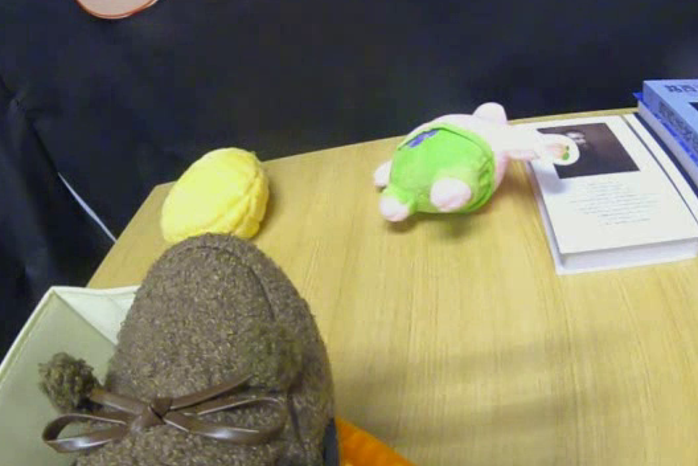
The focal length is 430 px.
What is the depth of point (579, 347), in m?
0.33
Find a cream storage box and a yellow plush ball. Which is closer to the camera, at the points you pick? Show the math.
Cream storage box: at (16, 412), depth: about 29.1 cm
Yellow plush ball: at (216, 196), depth: about 57.1 cm
Depths: 29.1 < 57.1
Closer: cream storage box
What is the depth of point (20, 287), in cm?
91.1
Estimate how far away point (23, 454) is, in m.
0.28
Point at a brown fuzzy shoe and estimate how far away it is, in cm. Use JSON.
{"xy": [209, 359], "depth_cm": 13.0}
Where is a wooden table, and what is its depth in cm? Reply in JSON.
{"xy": [579, 385], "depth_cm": 30.2}
